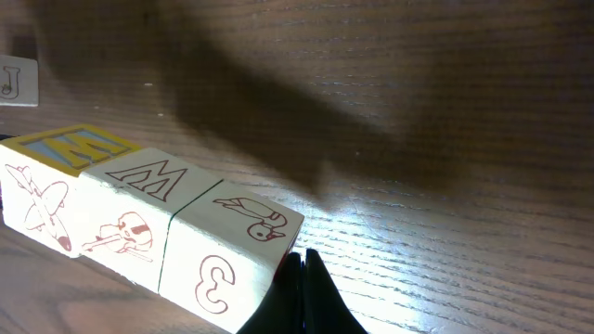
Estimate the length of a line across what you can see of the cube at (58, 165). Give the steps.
Actual span ≈ 4.2 cm
Endpoints: (23, 233), (80, 124)
Span in the image = sqrt((80 - 23)^2 + (233 - 124)^2) = 123 px
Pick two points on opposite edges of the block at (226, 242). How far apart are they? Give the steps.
Actual span ≈ 3.9 cm
Endpoints: (190, 311), (253, 194)
Span in the image = sqrt((253 - 190)^2 + (311 - 194)^2) = 133 px
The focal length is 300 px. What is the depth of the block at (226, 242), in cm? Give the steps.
Distance from the camera = focal length * actual span / span in the image = 300 * 3.9 / 133 = 8.8 cm
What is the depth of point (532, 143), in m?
0.103
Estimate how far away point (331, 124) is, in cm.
12.8
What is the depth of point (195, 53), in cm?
14.8
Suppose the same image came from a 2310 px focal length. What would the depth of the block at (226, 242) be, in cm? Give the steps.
Distance from the camera = focal length * actual span / span in the image = 2310 * 3.9 / 133 = 67.7 cm
